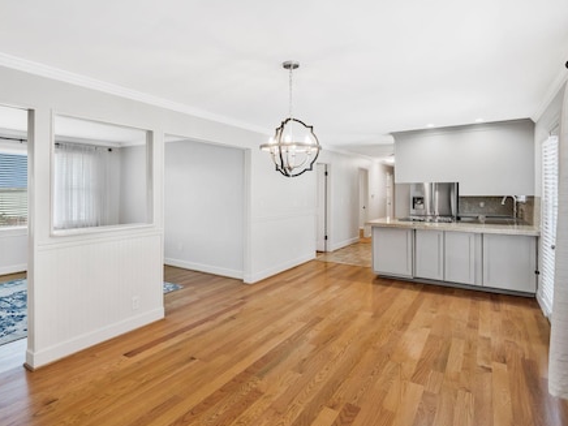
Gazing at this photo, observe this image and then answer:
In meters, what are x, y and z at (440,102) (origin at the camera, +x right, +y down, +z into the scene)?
(1.85, -1.34, 4.18)

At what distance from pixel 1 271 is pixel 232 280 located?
4.02 metres

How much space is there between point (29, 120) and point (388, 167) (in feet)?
36.1

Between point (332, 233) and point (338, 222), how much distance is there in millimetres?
398

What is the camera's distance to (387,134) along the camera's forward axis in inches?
249

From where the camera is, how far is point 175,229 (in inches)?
257

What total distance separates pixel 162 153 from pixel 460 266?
14.9ft

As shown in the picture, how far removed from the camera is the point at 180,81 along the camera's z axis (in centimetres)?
315

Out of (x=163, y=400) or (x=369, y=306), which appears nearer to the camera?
(x=163, y=400)

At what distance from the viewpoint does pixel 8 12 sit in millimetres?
1878

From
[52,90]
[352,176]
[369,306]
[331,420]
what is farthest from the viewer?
[352,176]

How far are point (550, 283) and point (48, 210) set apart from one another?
518cm

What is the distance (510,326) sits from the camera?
3.97 meters

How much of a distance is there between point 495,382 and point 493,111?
3490 mm

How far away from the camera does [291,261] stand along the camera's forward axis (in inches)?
259

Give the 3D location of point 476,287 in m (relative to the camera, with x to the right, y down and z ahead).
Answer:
(2.83, 1.10, 5.35)

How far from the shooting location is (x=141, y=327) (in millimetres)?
3637

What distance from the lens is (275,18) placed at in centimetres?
207

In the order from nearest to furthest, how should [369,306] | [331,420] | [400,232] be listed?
1. [331,420]
2. [369,306]
3. [400,232]

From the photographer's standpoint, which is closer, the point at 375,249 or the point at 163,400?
the point at 163,400

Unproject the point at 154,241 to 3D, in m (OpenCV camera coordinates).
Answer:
(-1.52, 0.33, 3.81)

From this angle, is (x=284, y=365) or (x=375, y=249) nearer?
(x=284, y=365)

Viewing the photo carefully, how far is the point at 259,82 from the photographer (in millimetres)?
3271
